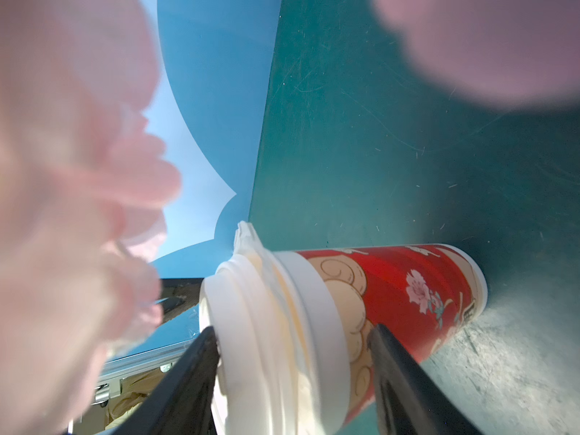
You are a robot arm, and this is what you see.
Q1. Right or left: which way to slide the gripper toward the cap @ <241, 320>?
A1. left

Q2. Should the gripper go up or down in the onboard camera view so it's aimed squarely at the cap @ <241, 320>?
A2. up

